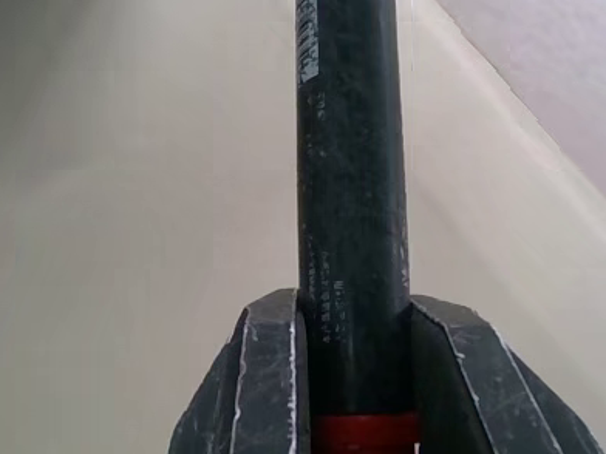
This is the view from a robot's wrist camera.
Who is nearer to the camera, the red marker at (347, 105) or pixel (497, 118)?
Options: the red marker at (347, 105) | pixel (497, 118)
the red marker at (347, 105)
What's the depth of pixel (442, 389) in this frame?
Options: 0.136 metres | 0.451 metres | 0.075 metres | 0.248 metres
0.075 metres
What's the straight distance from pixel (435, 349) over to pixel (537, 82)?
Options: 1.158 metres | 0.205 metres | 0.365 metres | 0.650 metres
0.205 metres
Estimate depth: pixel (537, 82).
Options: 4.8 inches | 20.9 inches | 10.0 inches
10.0 inches
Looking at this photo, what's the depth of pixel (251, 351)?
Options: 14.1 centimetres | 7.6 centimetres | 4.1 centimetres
7.6 centimetres
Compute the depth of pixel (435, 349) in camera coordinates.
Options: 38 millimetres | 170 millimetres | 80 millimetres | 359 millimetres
80 millimetres
